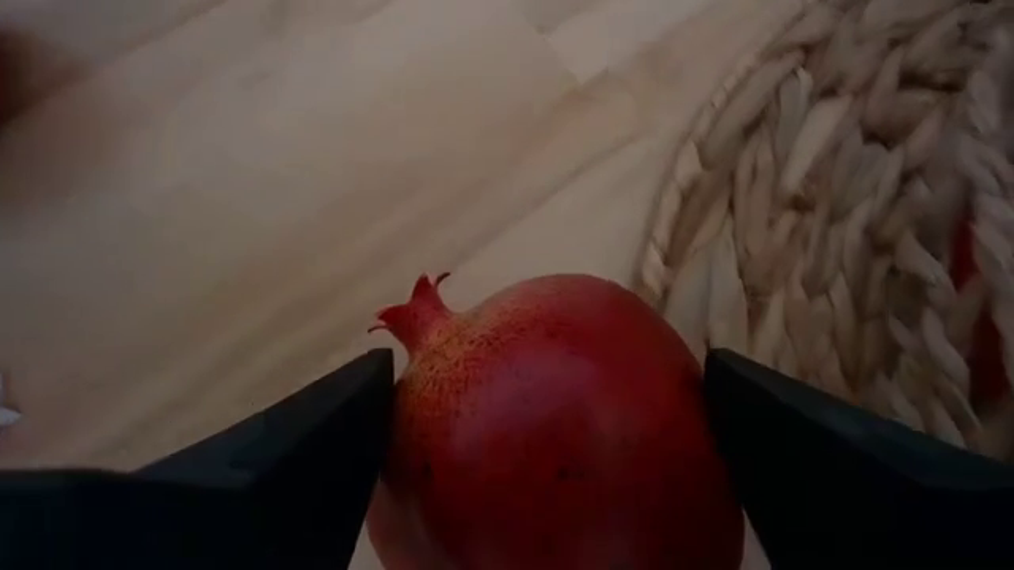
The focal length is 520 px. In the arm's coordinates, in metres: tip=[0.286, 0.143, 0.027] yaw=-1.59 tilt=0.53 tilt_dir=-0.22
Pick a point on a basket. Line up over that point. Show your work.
Basket: pixel (835, 198)
Going straight down, the gripper lands at: (558, 376)
Offset right in the image ≈ 0.087 m
Offset up in the image ≈ 0.051 m
Image right, in the arm's axes = (cos(yaw), sin(yaw)) = (cos(-1.59), sin(-1.59)) = (-0.019, -1.000)
Image up, in the arm's axes = (-sin(yaw), cos(yaw)) = (1.000, -0.019)
Move = offset right × image right + offset up × image up = 0.087 × (-0.019, -1.000) + 0.051 × (1.000, -0.019) = (0.049, -0.088) m
Target = tip + move = (0.286, 0.143) + (0.049, -0.088) = (0.335, 0.055) m
Distance to move = √(0.049² + (-0.088)²) = 0.101 m
Lined up to begin with (within 0.02 m)? 0.101 ≥ 0.02, so no
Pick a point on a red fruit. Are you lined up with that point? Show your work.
Red fruit: pixel (555, 472)
Going straight down, the gripper lands at: (558, 376)
Offset right in the image ≈ -0.007 m
Offset up in the image ≈ -0.015 m
Image right, in the arm's axes = (cos(yaw), sin(yaw)) = (cos(-1.59), sin(-1.59)) = (-0.019, -1.000)
Image up, in the arm's axes = (-sin(yaw), cos(yaw)) = (1.000, -0.019)
Move = offset right × image right + offset up × image up = -0.007 × (-0.019, -1.000) + (-0.015) × (1.000, -0.019) = (-0.015, 0.007) m
Target = tip + move = (0.286, 0.143) + (-0.015, 0.007) = (0.271, 0.150) m
Distance to move = √((-0.015)² + 0.007²) = 0.017 m
Lined up (within 0.02 m)? 0.017 < 0.02, so yes
